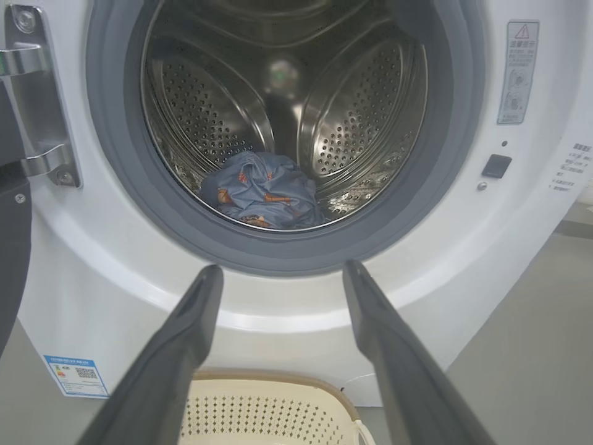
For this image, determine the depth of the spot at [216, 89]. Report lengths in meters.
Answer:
approximately 0.532 meters
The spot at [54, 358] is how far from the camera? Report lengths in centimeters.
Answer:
approximately 37.9 centimeters
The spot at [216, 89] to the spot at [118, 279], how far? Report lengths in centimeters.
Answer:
approximately 37.1 centimeters
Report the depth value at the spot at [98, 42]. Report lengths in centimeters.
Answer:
approximately 20.8 centimeters
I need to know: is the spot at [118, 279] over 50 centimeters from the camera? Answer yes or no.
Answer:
no
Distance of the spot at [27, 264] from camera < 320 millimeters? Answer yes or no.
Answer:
yes
